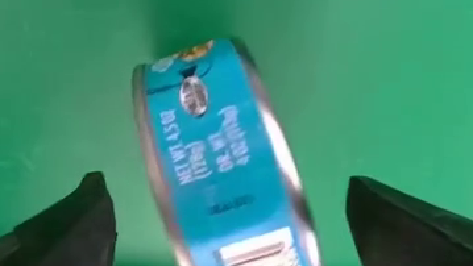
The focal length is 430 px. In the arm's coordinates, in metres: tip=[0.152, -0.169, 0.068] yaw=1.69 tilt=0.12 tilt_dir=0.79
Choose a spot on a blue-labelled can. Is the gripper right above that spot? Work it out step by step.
Blue-labelled can: at (222, 192)
Going straight down, the gripper lands at: (236, 194)
Error right in the picture ~ -0.004 m
Error up in the picture ~ 0.006 m
Picture right, in the arm's axes = (cos(yaw), sin(yaw)) = (cos(1.69), sin(1.69)) = (-0.119, 0.993)
Picture up, in the arm's axes = (-sin(yaw), cos(yaw)) = (-0.993, -0.119)
Move = error right * picture right + error up * picture up = -0.004 * (-0.119, 0.993) + 0.006 * (-0.993, -0.119) = (-0.005, -0.005) m
New position = tip + move = (0.152, -0.169) + (-0.005, -0.005) = (0.147, -0.174) m
Distance to move = sqrt((-0.005)**2 + (-0.005)**2) = 0.007 m
Lined up (within 0.02 m)? 0.007 < 0.02, so yes
